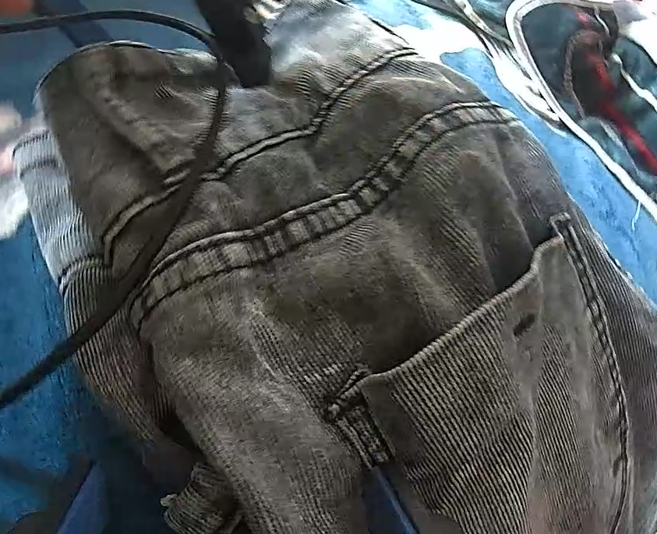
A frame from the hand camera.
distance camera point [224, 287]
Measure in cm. 10.8
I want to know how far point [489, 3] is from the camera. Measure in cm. 36.5
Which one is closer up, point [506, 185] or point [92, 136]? point [92, 136]
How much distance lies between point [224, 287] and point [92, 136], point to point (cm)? 6.3
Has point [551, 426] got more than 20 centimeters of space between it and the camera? no
